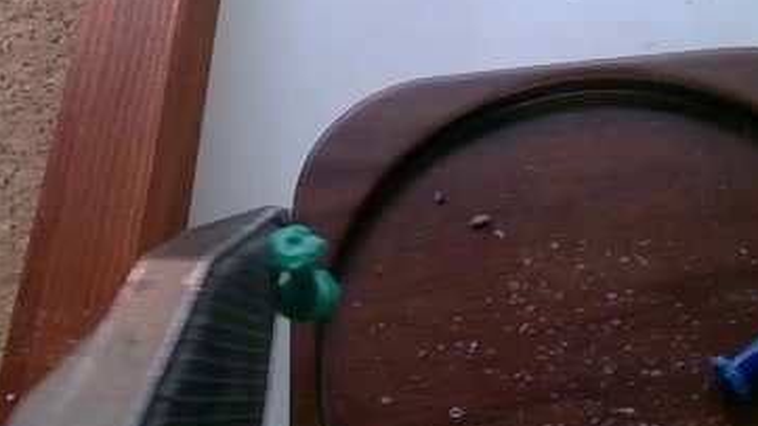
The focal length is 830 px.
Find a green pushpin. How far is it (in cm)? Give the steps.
Location: (297, 273)
Edges: (295, 223), (313, 324)
Apparent size = sqrt((313 - 295)**2 + (324 - 223)**2) = 103 px
Actual size ~ 1.3 cm
Depth = focal length * actual size / apparent size = 830 * 1.3 / 103 = 10.5 cm
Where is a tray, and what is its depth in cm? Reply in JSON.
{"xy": [584, 378], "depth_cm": 13.0}
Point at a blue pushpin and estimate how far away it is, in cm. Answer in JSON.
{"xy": [756, 353], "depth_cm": 12.9}
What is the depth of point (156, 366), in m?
0.07
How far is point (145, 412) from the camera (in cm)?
6.2
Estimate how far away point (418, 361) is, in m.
0.13
